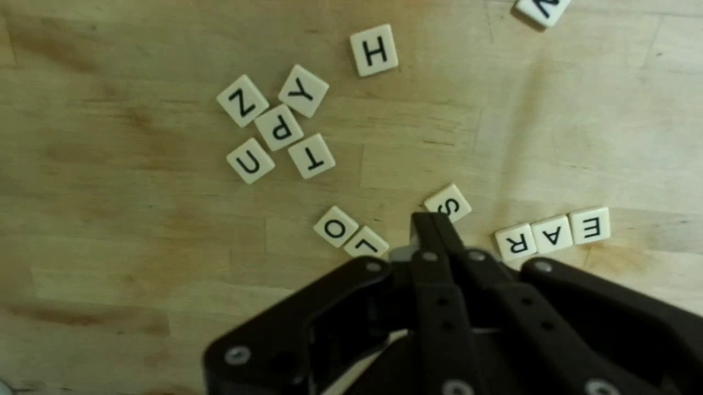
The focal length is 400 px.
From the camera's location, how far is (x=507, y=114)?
0.20 metres

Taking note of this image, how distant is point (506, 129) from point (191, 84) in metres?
0.16

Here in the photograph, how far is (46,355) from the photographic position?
27.3 centimetres

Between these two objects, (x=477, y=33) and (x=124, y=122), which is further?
(x=124, y=122)

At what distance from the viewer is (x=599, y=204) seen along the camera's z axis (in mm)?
212

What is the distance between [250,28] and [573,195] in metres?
0.18

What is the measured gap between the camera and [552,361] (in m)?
0.07

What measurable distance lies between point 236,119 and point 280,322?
0.13 meters

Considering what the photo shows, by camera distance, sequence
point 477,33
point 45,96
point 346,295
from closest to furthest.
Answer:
point 346,295
point 477,33
point 45,96

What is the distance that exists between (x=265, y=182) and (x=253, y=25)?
7.7 centimetres

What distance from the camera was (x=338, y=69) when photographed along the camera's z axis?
191mm

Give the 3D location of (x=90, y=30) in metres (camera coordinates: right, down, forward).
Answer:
(-0.124, -0.079, 0.190)

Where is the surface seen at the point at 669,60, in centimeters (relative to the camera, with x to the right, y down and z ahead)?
(14.3, -6.3, 18.3)

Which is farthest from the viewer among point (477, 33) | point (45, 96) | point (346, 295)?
point (45, 96)

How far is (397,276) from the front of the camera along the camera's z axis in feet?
0.41

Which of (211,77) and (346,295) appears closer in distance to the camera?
(346,295)

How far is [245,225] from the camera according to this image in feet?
0.74

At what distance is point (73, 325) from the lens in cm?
26.2

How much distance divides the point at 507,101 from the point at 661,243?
4.75 inches

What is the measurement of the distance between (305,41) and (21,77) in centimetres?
14.4

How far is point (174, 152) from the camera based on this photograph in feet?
0.69

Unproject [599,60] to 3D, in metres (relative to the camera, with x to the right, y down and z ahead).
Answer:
(0.112, -0.064, 0.185)
